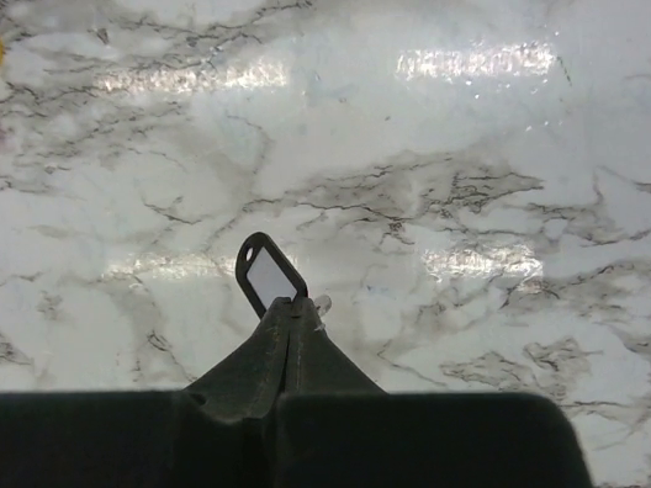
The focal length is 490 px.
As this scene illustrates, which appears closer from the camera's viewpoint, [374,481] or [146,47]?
[374,481]

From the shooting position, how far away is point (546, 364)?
0.784 ft

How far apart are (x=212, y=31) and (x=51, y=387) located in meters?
0.211

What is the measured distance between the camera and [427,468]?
3.1 centimetres

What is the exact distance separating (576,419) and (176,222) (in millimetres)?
223

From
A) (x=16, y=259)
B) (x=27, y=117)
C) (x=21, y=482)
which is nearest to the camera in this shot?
(x=21, y=482)

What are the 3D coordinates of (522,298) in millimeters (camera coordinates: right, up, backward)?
(93, -26, -231)

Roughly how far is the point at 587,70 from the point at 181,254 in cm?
20.0

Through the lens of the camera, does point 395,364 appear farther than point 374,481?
Yes

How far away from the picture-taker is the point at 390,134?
21.7 cm

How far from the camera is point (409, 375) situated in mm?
247

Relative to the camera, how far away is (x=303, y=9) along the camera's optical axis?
0.676 ft

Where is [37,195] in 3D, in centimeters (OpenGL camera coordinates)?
(-14.4, 2.4, -23.8)

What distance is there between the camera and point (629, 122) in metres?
0.208

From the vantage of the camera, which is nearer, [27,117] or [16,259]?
[27,117]

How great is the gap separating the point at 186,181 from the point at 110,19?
79 mm

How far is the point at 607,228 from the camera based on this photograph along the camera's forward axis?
0.722 feet

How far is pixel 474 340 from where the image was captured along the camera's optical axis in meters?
0.239

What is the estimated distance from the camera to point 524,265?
0.227 metres

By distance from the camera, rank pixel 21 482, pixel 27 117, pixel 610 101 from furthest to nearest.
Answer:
pixel 27 117 → pixel 610 101 → pixel 21 482

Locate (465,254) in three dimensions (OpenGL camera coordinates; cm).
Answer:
(6.5, -0.5, -22.8)

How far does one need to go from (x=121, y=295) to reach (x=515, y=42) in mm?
221

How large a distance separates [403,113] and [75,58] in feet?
0.499
